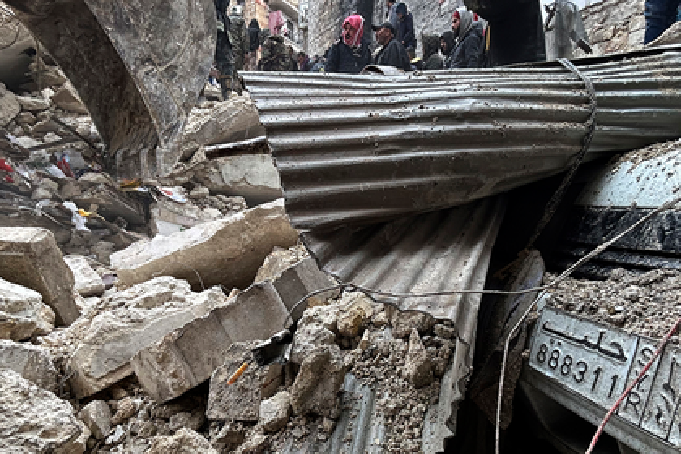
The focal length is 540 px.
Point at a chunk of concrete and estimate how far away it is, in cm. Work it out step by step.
Position in the image: (211, 250)
Edges: (117, 271), (295, 231)
Span in the image = √((295 − 117)² + (271 − 231)²) = 182 px
Actual span ≈ 77.4 cm
Depth = focal length × actual span ÷ span in the image = 540 × 77.4 ÷ 182 = 229.6 cm
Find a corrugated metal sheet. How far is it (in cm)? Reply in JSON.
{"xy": [479, 124], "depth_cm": 117.6}
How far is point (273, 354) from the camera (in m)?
1.41
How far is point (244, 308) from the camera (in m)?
1.61
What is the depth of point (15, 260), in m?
1.99
